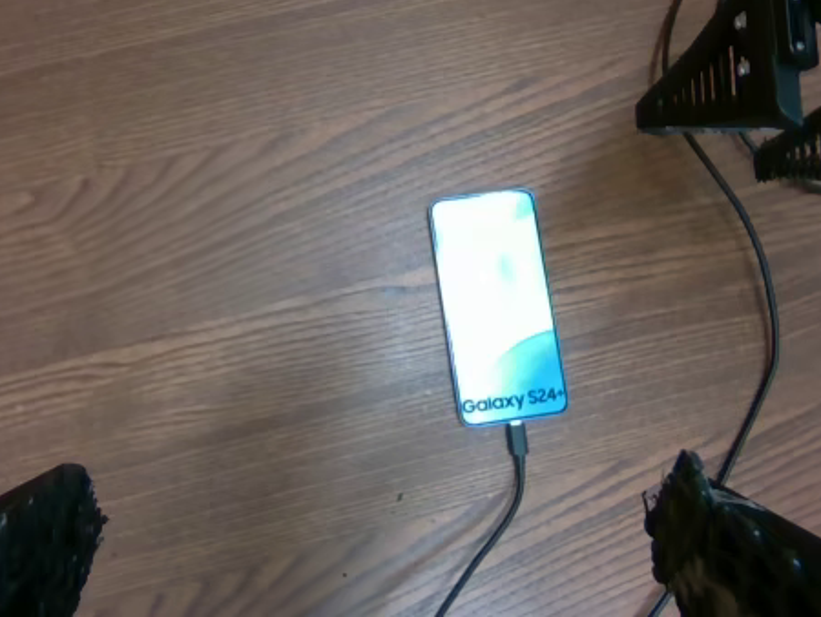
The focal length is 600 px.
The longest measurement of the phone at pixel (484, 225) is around 15.5 centimetres.
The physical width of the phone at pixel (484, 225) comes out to 7.4 centimetres.
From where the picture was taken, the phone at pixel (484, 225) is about 41.5 centimetres away.
